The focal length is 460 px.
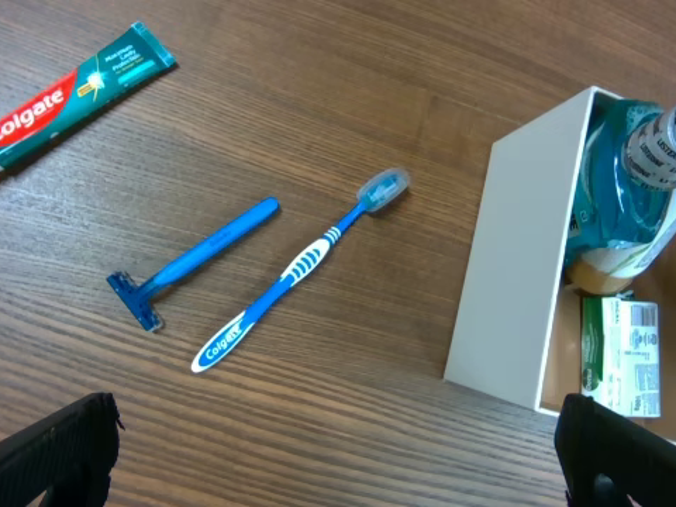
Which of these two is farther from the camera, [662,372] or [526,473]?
[662,372]

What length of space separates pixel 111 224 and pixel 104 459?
221 mm

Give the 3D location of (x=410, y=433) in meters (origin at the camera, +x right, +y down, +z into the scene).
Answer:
(0.050, 0.124, 0.315)

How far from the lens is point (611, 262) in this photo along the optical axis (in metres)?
0.276

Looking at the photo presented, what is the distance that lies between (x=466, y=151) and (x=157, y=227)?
0.230m

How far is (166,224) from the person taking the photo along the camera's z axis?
11.43 inches

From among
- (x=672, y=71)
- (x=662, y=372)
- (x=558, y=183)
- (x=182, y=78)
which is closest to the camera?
(x=558, y=183)

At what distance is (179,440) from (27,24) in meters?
0.274

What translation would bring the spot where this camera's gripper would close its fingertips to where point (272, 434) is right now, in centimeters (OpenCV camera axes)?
(-4.1, 8.2, 19.7)

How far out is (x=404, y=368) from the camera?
12.55 inches

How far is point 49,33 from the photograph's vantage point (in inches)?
11.24

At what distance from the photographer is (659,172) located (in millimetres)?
211

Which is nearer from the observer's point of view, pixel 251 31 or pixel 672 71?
pixel 251 31

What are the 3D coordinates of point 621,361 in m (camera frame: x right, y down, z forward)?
(0.207, 0.079, 0.330)

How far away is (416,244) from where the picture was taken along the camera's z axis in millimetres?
331

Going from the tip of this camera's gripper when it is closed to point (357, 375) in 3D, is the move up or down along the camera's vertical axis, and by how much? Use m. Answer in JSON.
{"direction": "down", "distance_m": 0.049}

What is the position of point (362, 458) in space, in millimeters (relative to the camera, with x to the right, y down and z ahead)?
(17, 137, 305)

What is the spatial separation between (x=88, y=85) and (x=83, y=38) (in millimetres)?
41

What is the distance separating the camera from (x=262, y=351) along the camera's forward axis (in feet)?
0.972

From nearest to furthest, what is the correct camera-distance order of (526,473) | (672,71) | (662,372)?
(526,473) → (662,372) → (672,71)

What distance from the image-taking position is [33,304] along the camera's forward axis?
0.267m

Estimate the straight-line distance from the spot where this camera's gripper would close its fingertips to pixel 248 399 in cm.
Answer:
21.2

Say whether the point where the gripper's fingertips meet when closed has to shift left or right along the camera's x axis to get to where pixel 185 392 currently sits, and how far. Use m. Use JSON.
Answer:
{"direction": "left", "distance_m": 0.094}

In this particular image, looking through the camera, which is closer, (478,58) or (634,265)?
(634,265)

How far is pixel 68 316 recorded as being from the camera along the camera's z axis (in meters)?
0.271

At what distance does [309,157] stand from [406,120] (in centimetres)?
8.1

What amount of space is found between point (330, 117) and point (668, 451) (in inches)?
11.53
